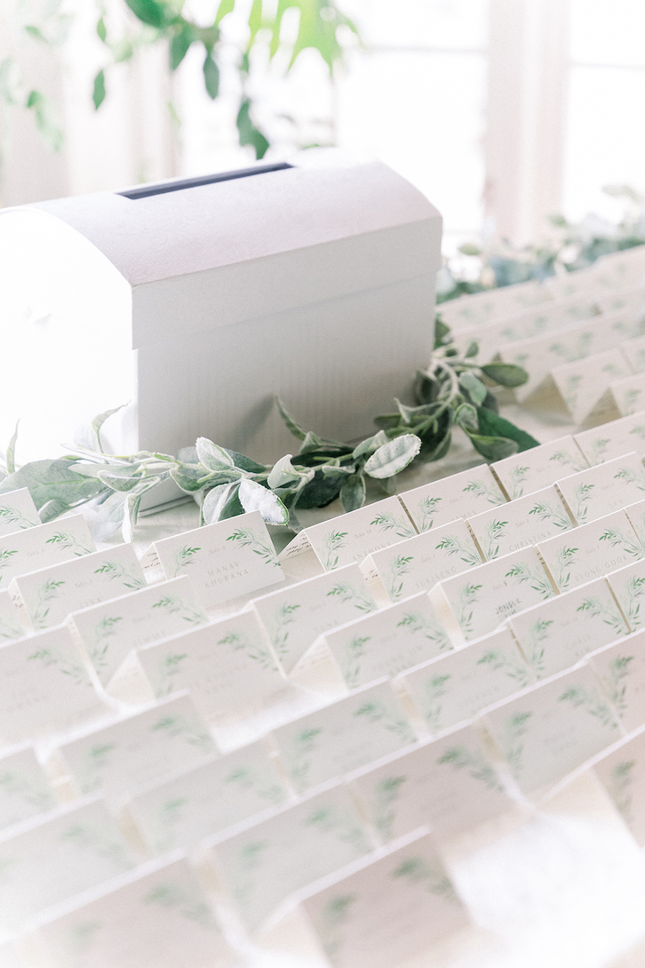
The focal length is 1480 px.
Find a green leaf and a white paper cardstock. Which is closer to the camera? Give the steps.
Green leaf: at (393, 456), depth ≈ 116.7 cm
White paper cardstock: at (216, 664), depth ≈ 94.6 cm
Comparison: 94.6 < 116.7
Answer: white paper cardstock
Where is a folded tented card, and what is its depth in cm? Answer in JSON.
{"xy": [289, 852], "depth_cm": 81.9}
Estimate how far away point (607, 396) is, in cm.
138.1
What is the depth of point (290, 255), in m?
1.194
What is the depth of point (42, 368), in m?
1.233
